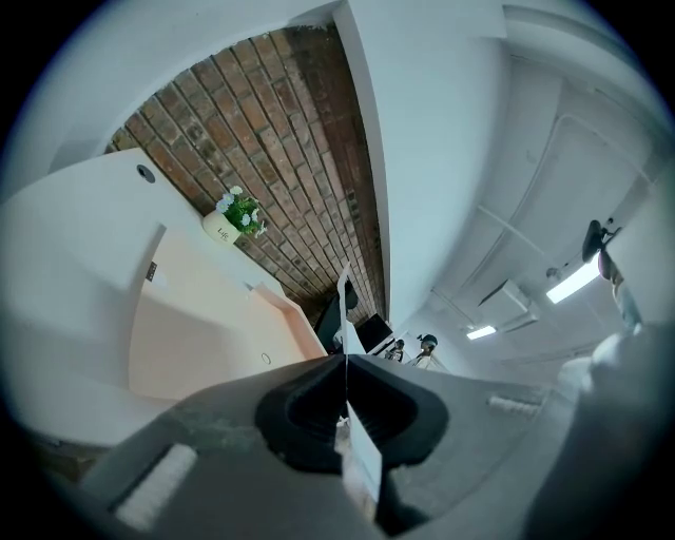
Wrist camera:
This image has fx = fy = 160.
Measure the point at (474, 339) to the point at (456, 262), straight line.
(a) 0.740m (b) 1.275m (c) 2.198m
(c) 2.198m
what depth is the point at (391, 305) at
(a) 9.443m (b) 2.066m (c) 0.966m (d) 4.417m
(b) 2.066m
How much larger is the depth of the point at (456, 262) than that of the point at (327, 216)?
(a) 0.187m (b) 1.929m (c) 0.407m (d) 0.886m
(b) 1.929m
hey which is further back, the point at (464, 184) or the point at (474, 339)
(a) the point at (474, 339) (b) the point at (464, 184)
(a) the point at (474, 339)
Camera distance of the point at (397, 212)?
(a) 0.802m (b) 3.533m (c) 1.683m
(a) 0.802m
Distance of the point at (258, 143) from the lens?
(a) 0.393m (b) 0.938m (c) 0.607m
(a) 0.393m
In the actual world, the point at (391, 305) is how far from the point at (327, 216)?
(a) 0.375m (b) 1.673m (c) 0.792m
(b) 1.673m
